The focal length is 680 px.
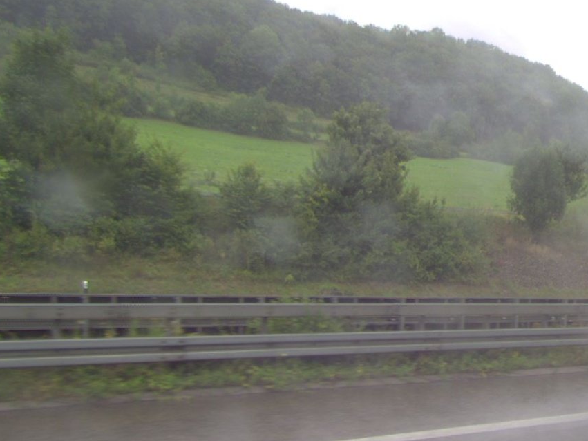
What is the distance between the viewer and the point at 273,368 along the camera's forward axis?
31.5ft

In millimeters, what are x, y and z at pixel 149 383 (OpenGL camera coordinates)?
(-1835, -2042, -9186)

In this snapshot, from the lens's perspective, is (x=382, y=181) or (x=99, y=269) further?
(x=382, y=181)

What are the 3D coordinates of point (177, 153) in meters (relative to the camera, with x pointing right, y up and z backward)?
(-5.48, 3.06, -35.34)

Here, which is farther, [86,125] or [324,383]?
[86,125]

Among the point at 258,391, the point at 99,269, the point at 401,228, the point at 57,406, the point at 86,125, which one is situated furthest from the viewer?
the point at 401,228

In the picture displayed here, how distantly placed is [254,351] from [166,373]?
3.86 ft

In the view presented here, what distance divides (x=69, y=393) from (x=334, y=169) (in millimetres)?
29035

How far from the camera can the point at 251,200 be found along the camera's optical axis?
36.0m

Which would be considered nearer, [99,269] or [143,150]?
[99,269]

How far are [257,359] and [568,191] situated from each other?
44926 mm

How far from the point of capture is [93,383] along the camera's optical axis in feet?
29.5

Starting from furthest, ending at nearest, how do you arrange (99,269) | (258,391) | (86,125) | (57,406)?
1. (86,125)
2. (99,269)
3. (258,391)
4. (57,406)

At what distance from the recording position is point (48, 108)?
33.6 metres

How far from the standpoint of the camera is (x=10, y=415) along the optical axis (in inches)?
341

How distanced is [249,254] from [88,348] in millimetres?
24838

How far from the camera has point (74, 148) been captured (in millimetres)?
33778

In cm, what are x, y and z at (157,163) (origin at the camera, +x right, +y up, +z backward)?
(-628, 251, -3451)

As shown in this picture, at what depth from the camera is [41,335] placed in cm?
881

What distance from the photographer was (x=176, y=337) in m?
9.36

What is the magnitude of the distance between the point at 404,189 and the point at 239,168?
381 inches

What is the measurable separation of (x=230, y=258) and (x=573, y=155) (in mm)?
29123

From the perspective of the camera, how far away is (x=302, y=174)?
1475 inches
